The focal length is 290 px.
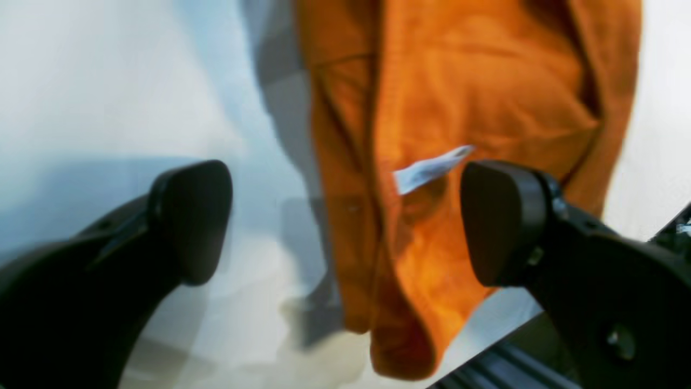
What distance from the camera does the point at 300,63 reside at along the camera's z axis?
0.110 m

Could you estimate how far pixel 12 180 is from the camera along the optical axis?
82 mm

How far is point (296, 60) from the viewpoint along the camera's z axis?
0.362 ft

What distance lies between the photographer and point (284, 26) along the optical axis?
0.106 m

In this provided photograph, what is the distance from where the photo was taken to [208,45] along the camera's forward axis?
98 mm
